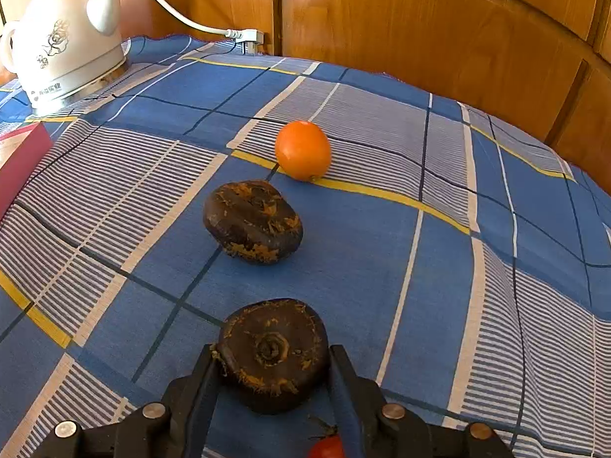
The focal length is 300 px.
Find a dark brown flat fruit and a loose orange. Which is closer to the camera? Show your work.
Dark brown flat fruit: pixel (273, 352), depth ≈ 10.5 cm
Loose orange: pixel (303, 150), depth ≈ 16.4 cm
Depths: 10.5 < 16.4
Closer: dark brown flat fruit
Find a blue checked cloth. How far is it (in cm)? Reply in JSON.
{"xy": [502, 273], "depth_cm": 14.5}
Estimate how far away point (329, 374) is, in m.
0.108
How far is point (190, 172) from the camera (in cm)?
18.5
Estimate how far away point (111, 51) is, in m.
0.266
